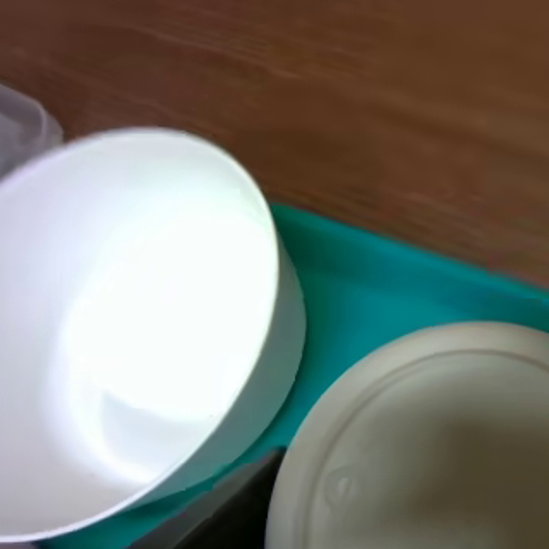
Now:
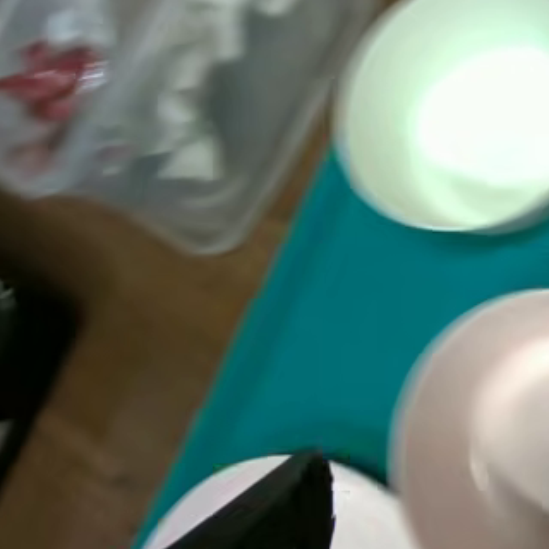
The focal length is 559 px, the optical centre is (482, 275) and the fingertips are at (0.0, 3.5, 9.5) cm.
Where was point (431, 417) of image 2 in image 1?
out of view
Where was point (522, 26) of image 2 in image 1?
[185, 201]
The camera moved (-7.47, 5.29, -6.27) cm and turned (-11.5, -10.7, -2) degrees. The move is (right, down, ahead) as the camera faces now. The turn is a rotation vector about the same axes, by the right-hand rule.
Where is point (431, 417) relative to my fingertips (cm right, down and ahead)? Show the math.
Match in image 1: out of view, so can't triangulate
Depth by eye ≈ 22.8 cm
Right of the camera = (x - centre x) × depth / focal length = (431 - 482) × 22.8 / 559 = -2.1 cm
Down from the camera = (y - centre y) × depth / focal length = (417 - 275) × 22.8 / 559 = 5.8 cm
From the fingertips = (right, down, depth) - fingertips = (-2.1, 5.8, 22.8) - (0.0, 3.5, 9.5) = (-2.1, 2.3, 13.3) cm
Between the fingers? no
